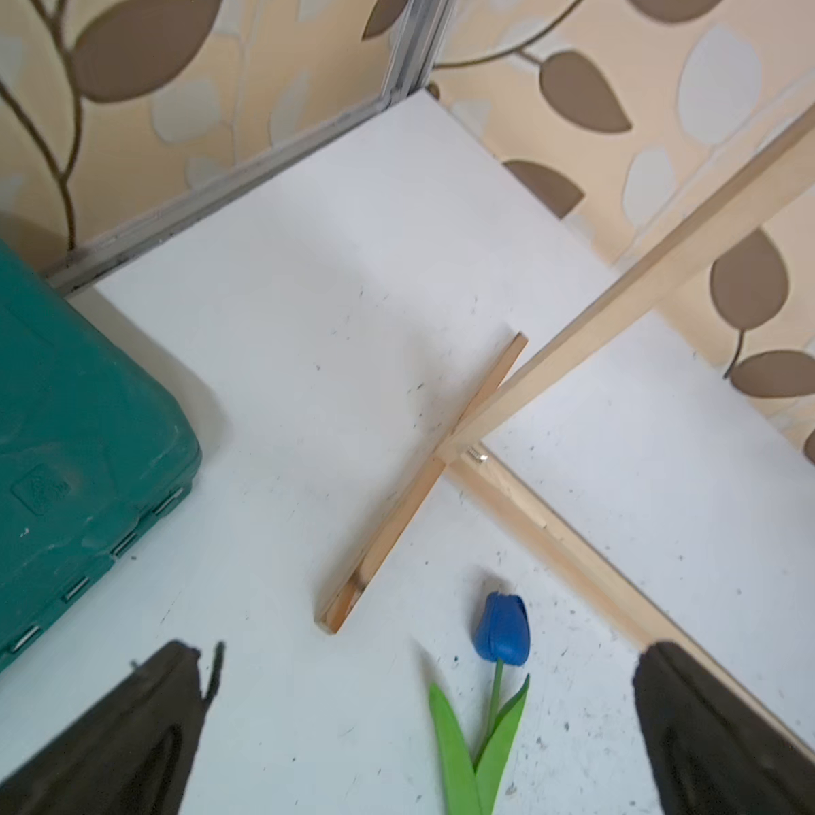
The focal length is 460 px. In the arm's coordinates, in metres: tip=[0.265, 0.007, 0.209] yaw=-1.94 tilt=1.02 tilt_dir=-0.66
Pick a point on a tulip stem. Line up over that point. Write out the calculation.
Tulip stem: at (494, 704)
Spot straight below the gripper: (272, 663)
Error right in the image: about 0.137 m
Error up in the image: about -0.021 m
Image right, in the arm's axes = (cos(yaw), sin(yaw)) = (cos(-1.94), sin(-1.94)) = (-0.361, -0.933)
Image up, in the arm's axes = (-sin(yaw), cos(yaw)) = (0.933, -0.361)
Move = error right * image right + error up * image up = 0.137 * (-0.361, -0.933) + (-0.021) * (0.933, -0.361) = (-0.069, -0.120) m
Goal = tip + move = (0.265, 0.007) + (-0.069, -0.120) = (0.196, -0.113) m
Distance to move = sqrt((-0.069)^2 + (-0.120)^2) = 0.138 m
Lined up already (within 0.02 m)? 0.138 >= 0.02, so no
